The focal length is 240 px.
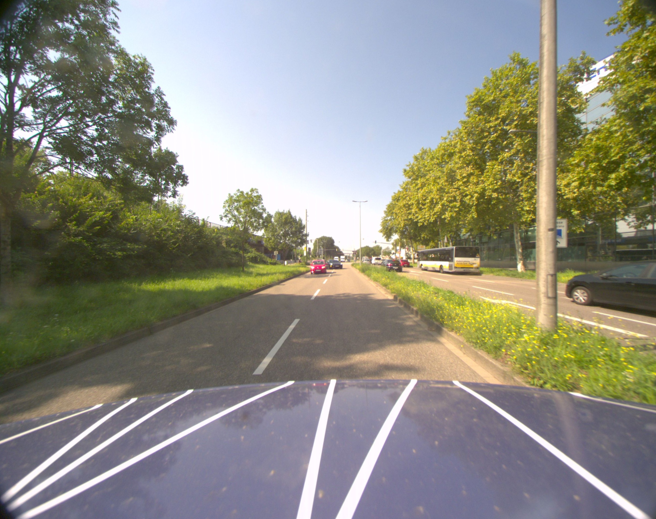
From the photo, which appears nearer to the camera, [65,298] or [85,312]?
[85,312]

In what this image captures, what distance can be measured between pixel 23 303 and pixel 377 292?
11.6m

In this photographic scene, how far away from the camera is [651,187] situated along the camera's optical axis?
9.91 metres

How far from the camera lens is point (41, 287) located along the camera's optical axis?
881 centimetres

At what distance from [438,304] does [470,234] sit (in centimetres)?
2870

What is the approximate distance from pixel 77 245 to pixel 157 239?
20.7 ft

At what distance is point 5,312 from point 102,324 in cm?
265

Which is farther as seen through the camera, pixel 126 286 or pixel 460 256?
pixel 460 256

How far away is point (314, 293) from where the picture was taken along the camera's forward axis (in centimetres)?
1170

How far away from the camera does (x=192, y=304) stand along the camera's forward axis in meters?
7.44

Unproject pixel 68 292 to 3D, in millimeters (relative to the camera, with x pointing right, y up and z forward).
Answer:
(-9374, -1194, 8887)

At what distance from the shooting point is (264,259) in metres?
33.7

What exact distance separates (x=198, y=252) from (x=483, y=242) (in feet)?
173

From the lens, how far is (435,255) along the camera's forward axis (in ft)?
91.5

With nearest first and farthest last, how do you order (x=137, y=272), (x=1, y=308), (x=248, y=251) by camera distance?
(x=1, y=308) → (x=137, y=272) → (x=248, y=251)

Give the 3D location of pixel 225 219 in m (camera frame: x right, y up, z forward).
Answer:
(-9.16, 3.63, 21.75)

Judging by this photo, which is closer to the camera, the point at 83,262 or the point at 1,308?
the point at 1,308

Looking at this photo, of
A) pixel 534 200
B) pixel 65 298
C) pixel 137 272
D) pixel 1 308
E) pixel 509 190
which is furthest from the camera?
pixel 509 190

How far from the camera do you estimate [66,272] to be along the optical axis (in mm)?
9358

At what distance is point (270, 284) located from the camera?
47.2ft

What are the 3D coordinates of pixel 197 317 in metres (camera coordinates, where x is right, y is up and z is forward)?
(-3.78, -1.70, 7.03)

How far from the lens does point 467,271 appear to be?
21346mm

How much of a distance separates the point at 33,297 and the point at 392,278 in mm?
14784
